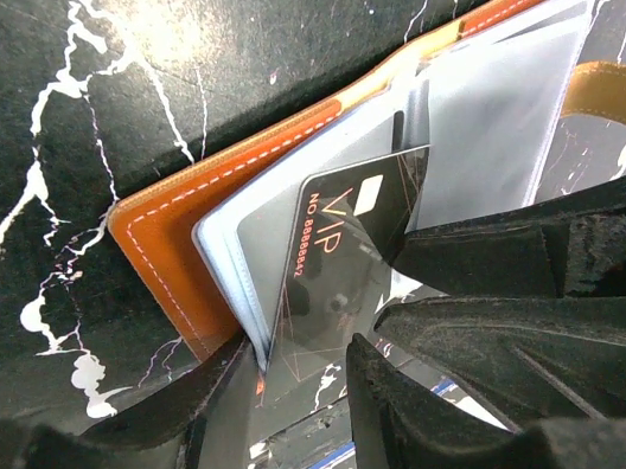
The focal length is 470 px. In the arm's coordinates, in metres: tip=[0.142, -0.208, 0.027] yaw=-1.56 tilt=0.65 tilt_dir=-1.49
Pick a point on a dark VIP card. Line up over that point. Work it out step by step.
Dark VIP card: at (355, 210)
Spot straight below the gripper: (299, 336)
Gap right in the picture ~ 0.020 m
Gap up in the picture ~ 0.041 m
Picture right, in the arm's axes = (cos(yaw), sin(yaw)) = (cos(-1.56), sin(-1.56)) = (0.011, -1.000)
Picture up, in the arm's axes = (-sin(yaw), cos(yaw)) = (1.000, 0.011)
Move = gap right * picture right + gap up * picture up = 0.020 * (0.011, -1.000) + 0.041 * (1.000, 0.011) = (0.041, -0.020) m
New position = tip + move = (0.142, -0.208) + (0.041, -0.020) = (0.183, -0.228) m
Length of the move = sqrt(0.041**2 + (-0.020)**2) = 0.046 m
Lined up before the move (within 0.02 m)? 0.046 >= 0.02, so no
